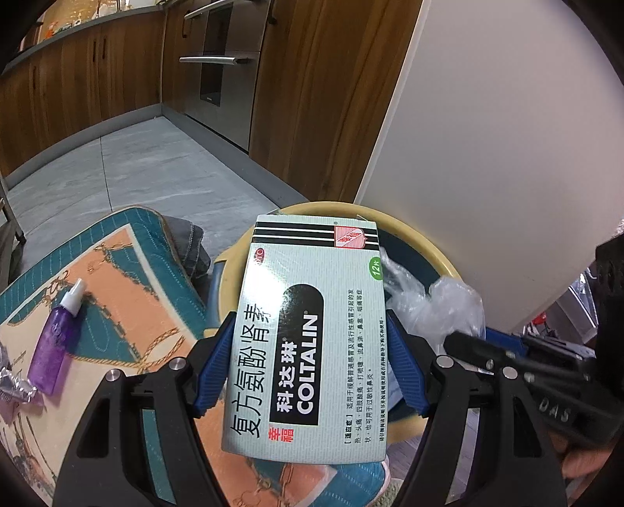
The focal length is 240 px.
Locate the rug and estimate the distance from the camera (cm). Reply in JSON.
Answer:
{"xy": [128, 296], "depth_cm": 18.1}

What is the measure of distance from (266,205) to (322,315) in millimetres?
620

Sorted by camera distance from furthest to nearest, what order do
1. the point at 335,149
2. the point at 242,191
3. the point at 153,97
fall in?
the point at 153,97 → the point at 242,191 → the point at 335,149

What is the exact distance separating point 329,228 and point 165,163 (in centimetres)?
91.1

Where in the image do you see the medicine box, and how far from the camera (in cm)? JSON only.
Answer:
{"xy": [308, 343], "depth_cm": 9.9}

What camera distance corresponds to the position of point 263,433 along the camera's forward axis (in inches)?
3.00

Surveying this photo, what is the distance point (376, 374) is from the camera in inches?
3.59

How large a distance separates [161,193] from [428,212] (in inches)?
29.03

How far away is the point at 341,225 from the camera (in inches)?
5.27

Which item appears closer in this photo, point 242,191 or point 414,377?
point 414,377

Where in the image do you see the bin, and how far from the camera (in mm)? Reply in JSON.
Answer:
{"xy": [434, 252], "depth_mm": 266}

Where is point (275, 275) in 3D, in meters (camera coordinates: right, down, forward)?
(-0.016, 0.009, 0.116)

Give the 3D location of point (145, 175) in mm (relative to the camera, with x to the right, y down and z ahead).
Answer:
(-598, -294, 696)

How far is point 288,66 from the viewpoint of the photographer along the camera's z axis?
1.343 ft

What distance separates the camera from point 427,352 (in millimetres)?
80

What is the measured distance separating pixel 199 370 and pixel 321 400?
4.9 centimetres

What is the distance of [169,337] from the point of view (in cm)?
16.8

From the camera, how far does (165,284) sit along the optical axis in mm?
200

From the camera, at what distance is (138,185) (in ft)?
2.136

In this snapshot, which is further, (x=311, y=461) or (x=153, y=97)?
(x=153, y=97)
